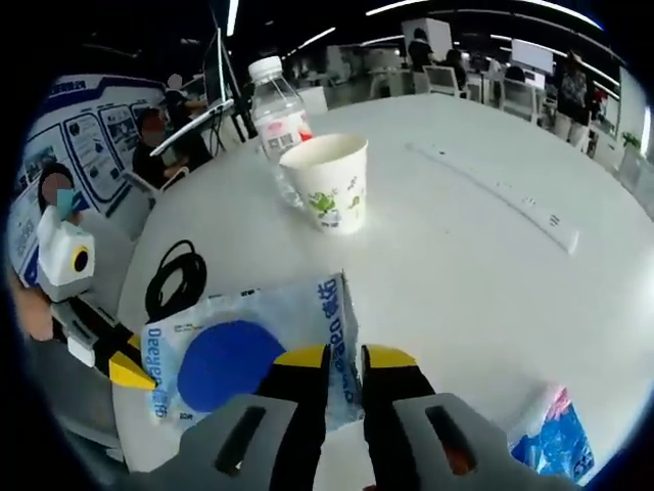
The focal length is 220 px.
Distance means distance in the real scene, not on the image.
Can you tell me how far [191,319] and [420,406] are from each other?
0.187m

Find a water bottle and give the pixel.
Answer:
[278, 112]

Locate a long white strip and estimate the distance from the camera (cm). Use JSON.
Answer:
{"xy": [510, 205], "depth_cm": 19.2}

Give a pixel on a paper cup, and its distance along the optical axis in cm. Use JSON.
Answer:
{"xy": [327, 184], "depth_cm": 16.0}

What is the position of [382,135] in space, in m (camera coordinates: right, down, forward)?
(0.082, -0.221, 0.373)

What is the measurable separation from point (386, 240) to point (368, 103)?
659 millimetres

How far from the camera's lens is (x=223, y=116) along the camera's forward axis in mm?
462

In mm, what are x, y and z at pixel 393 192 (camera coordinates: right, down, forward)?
(62, -66, 239)

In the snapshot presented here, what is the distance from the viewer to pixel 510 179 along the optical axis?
0.735 feet

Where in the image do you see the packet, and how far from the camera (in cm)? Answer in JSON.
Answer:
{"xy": [308, 317], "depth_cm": 14.8}

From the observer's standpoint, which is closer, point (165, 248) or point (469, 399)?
point (469, 399)

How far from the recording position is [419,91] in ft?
7.668

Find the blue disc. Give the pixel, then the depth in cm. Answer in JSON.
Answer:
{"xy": [224, 364], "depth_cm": 12.5}

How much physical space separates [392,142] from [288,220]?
240 millimetres

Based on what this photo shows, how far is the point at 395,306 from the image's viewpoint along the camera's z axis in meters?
0.149

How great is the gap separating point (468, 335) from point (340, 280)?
0.101 m

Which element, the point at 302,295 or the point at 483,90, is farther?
the point at 483,90

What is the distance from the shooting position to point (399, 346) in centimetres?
12.9

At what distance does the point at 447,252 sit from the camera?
0.560ft

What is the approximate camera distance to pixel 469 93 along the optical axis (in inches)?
79.26

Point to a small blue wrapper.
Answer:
[551, 445]

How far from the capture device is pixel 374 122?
445 mm

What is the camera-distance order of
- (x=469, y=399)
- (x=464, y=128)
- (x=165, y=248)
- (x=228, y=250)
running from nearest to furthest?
1. (x=469, y=399)
2. (x=228, y=250)
3. (x=165, y=248)
4. (x=464, y=128)
